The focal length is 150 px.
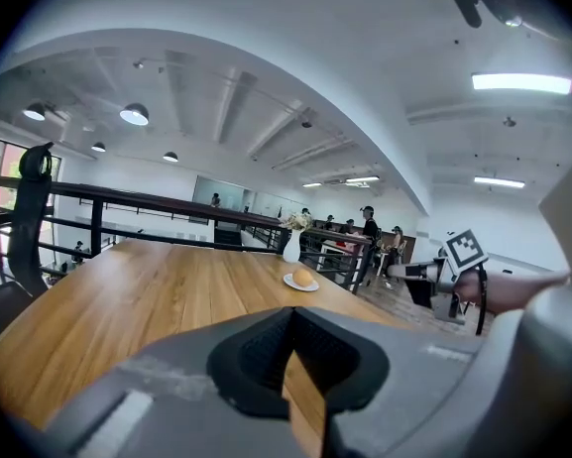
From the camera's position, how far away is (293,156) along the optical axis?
4.995 metres

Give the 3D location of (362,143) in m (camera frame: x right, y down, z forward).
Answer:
(0.941, -1.064, 1.584)

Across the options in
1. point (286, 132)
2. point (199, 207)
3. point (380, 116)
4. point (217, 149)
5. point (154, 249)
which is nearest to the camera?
point (154, 249)

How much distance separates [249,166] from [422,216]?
21.348 ft

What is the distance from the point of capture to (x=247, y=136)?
4648 mm

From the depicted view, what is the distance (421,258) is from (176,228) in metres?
7.780

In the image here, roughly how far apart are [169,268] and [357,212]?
5.686m

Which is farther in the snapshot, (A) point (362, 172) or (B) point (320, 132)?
(A) point (362, 172)

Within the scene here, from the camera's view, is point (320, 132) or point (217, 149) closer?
point (320, 132)

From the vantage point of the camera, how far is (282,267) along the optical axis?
79.0cm

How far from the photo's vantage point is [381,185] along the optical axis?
4.713 m

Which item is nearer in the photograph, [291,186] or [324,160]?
[324,160]

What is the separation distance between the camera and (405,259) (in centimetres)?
392.1

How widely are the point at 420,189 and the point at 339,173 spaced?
274.4 centimetres

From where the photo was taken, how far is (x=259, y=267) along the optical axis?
710 mm

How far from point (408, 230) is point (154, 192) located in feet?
28.239

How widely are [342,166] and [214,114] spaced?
14.356 ft

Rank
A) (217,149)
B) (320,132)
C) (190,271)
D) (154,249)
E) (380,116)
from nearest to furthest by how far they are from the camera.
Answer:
(190,271), (154,249), (380,116), (320,132), (217,149)

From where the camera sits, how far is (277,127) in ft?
11.723

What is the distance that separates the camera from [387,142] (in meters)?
1.721

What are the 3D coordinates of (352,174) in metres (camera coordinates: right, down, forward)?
(2.250, -1.840, 4.671)

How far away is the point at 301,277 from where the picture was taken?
0.575 metres

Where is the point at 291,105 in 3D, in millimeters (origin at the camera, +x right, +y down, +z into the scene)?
(121, -2611, 2634)
